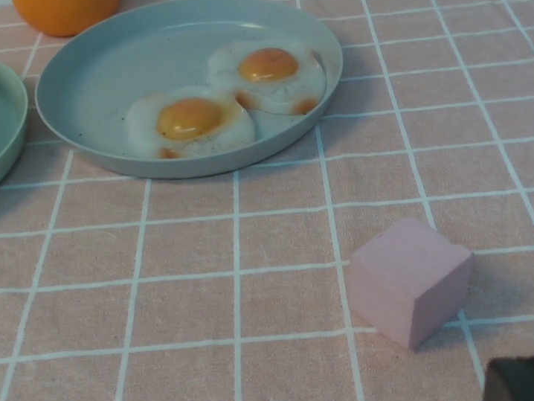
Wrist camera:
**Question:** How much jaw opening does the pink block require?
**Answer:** approximately 4.9 cm

